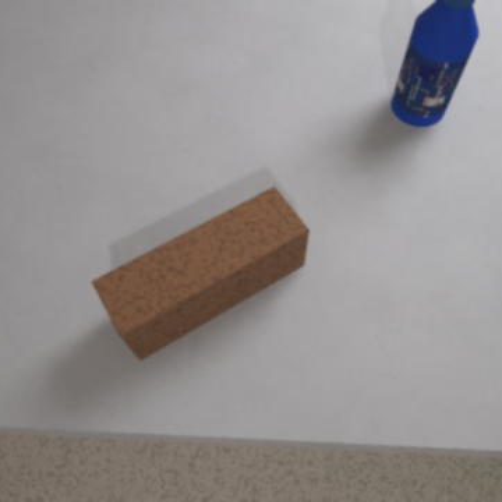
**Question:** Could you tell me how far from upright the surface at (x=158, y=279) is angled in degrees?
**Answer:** 90

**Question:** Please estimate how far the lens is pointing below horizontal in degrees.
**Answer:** 62

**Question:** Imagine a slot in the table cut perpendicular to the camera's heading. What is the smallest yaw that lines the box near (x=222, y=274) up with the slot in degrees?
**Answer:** 32

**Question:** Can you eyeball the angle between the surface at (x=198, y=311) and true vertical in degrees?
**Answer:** 0

